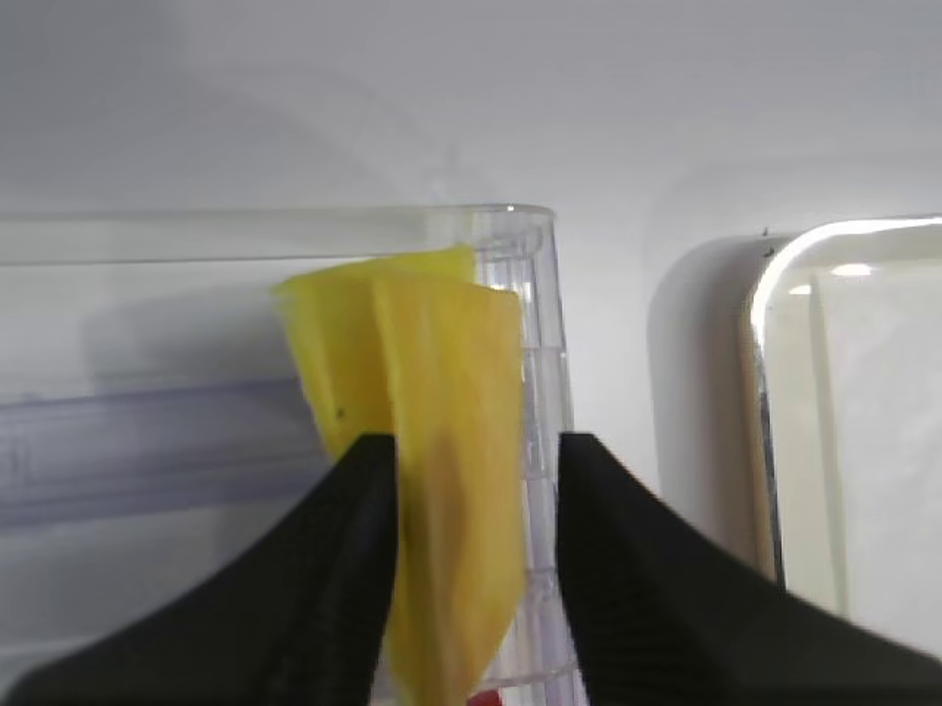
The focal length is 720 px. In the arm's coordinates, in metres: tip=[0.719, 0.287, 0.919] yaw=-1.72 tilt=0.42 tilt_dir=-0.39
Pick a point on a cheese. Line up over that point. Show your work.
Cheese: at (429, 443)
Spot straight below the gripper: (471, 472)
Offset right in the picture ≈ -0.008 m
Offset up in the picture ≈ 0.006 m
Picture right, in the arm's axes = (cos(yaw), sin(yaw)) = (cos(-1.72), sin(-1.72)) = (-0.149, -0.989)
Picture up, in the arm's axes = (-sin(yaw), cos(yaw)) = (0.989, -0.149)
Move = offset right * picture right + offset up * picture up = -0.008 * (-0.149, -0.989) + 0.006 * (0.989, -0.149) = (0.007, 0.007) m
Goal = tip + move = (0.719, 0.287) + (0.007, 0.007) = (0.726, 0.294) m
Length of the move = sqrt(0.007^2 + 0.007^2) = 0.010 m
Lined up before moving (within 0.02 m)? 0.010 < 0.02, so yes
